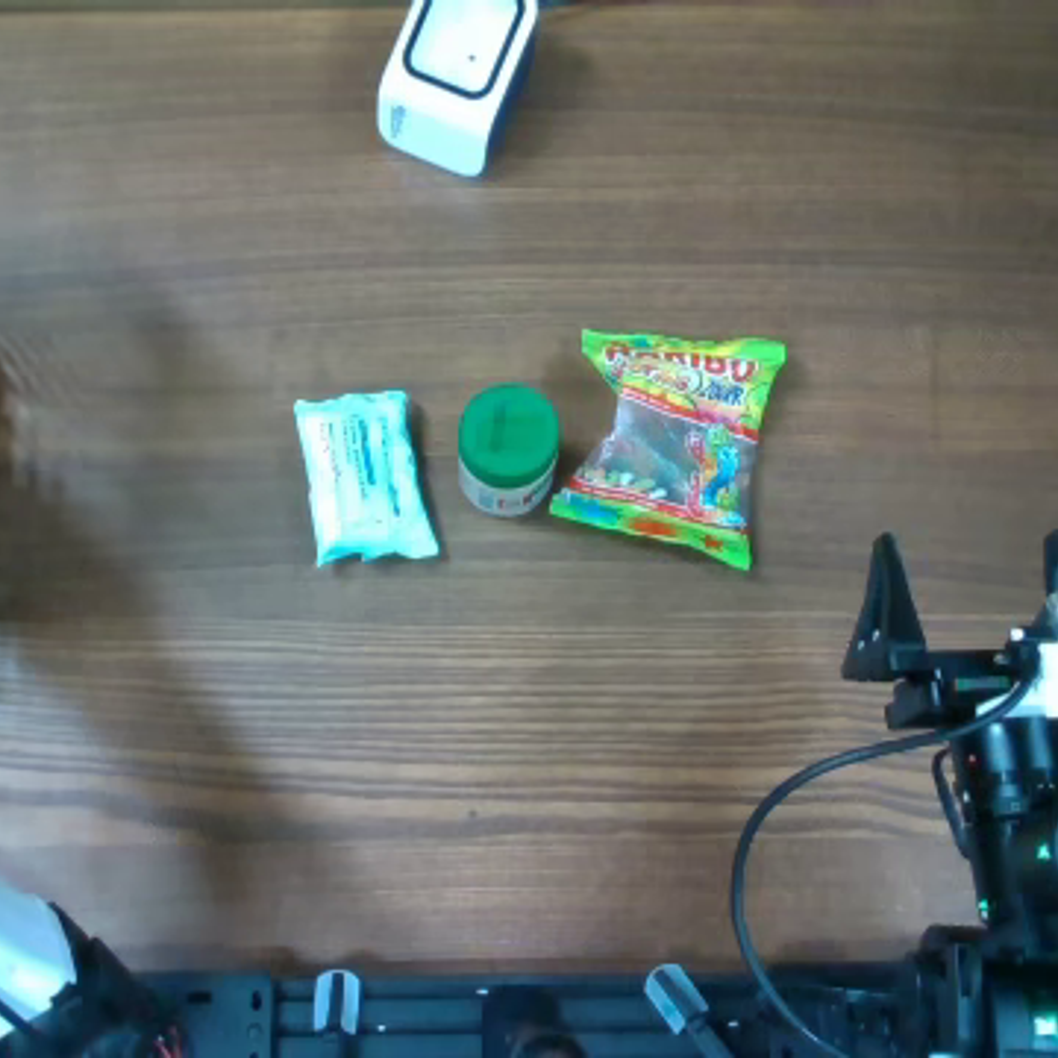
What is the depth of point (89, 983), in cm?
69.2
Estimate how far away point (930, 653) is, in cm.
67.9
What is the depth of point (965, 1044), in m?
0.639
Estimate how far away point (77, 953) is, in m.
0.701
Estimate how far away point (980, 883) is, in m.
0.675
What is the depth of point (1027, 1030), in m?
0.624
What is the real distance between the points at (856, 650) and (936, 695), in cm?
6.1
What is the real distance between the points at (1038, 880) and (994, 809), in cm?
5.9
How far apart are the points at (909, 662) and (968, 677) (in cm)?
2.9
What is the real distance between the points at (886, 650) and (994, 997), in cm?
17.1
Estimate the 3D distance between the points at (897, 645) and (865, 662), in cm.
3.1
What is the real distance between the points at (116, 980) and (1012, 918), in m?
0.460
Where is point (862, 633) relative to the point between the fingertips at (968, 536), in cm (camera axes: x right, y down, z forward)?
-6.1, 5.3, -0.8
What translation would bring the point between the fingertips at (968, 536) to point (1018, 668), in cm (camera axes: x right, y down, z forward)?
0.2, 6.7, -6.2
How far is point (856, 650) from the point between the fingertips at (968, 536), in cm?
9.2
